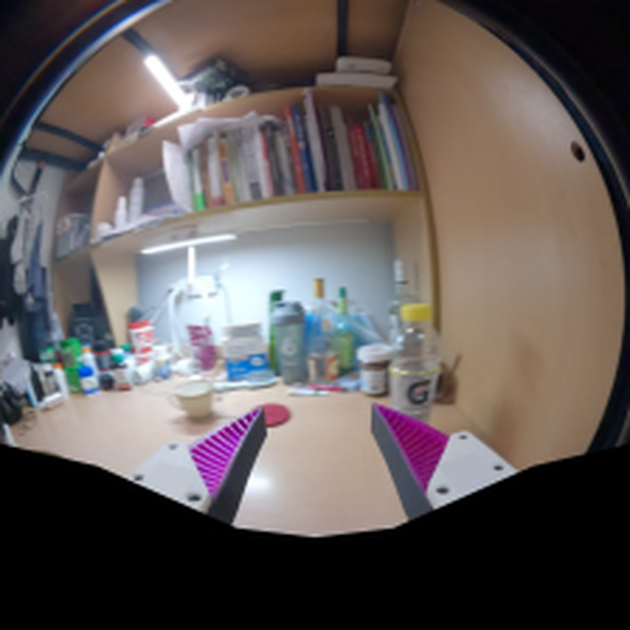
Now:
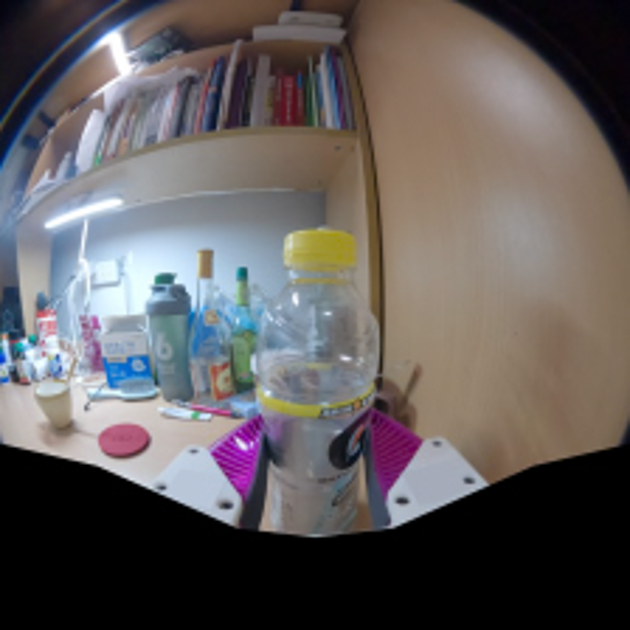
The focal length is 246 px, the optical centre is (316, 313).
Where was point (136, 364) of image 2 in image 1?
[255, 360]
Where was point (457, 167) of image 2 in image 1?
[483, 245]
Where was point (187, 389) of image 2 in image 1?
[302, 375]
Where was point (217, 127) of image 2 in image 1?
[320, 188]
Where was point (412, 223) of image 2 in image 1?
[457, 269]
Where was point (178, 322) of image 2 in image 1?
[298, 328]
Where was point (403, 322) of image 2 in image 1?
[452, 327]
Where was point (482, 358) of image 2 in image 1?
[490, 351]
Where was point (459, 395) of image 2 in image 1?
[480, 370]
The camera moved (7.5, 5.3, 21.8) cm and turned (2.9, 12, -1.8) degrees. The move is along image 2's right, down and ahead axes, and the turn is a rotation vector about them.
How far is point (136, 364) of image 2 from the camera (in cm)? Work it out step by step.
In image 1: (255, 360)
Lens distortion: too large to triangulate
Estimated depth ≈ 42.9 cm
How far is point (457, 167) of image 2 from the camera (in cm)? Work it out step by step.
In image 1: (483, 245)
Lens distortion: too large to triangulate
Estimated depth ≈ 17.8 cm
